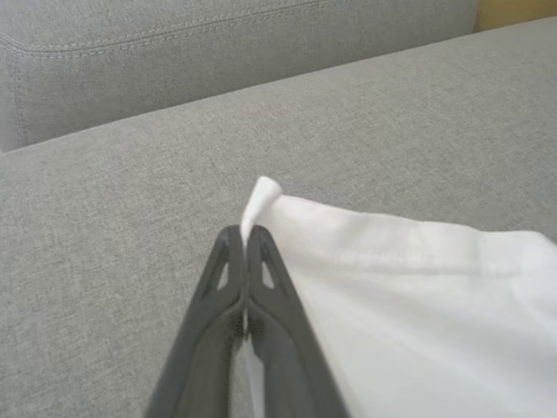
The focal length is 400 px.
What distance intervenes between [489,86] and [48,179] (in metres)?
0.28

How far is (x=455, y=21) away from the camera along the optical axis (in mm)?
472

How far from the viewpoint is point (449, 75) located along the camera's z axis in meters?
0.28

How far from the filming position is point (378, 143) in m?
0.23

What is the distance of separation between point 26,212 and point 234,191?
105 mm

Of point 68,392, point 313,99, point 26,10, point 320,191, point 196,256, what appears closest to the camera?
point 68,392

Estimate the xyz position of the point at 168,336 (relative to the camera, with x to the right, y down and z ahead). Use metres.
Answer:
(-0.045, 0.052, 0.157)

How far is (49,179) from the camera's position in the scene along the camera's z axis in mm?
200

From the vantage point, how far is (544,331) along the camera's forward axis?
0.540ft

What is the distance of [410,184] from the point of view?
0.21 metres

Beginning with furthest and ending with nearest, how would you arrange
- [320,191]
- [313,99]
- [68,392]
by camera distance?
[313,99] > [320,191] > [68,392]

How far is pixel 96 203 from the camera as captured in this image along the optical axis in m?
0.19

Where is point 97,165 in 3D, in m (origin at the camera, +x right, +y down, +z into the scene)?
(-0.099, -0.024, 0.209)

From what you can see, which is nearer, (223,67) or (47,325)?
(47,325)

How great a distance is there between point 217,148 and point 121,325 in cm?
10.7

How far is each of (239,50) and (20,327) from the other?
29.2 cm

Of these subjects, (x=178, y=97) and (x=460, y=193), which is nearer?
(x=460, y=193)

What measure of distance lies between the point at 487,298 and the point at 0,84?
38.1 cm

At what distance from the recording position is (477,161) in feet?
0.75

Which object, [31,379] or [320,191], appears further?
[320,191]

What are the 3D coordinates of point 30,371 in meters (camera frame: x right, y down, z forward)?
(-0.096, 0.063, 0.145)

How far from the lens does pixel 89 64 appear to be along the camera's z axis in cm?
30.9

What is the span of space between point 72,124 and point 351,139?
0.24 metres
